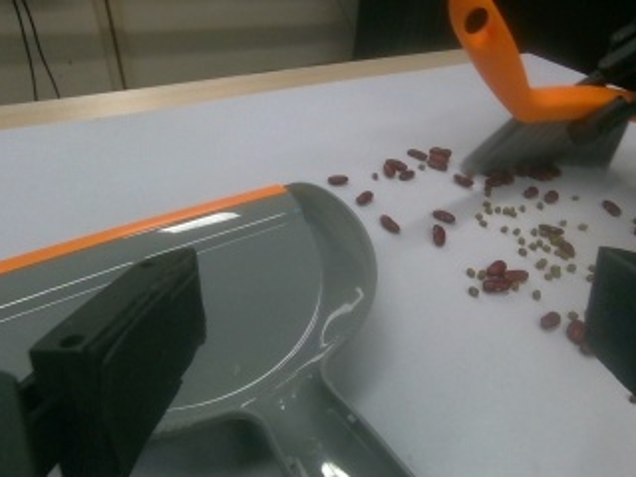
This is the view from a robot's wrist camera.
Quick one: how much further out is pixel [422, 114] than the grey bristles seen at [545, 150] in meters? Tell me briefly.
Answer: Something like 0.074 meters.
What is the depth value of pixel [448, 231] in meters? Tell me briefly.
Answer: Roughly 0.270 meters.
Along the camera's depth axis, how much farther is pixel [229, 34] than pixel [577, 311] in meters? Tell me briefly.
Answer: 1.222 meters, approximately.
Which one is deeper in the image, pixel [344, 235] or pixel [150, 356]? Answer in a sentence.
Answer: Pixel [344, 235] is further.
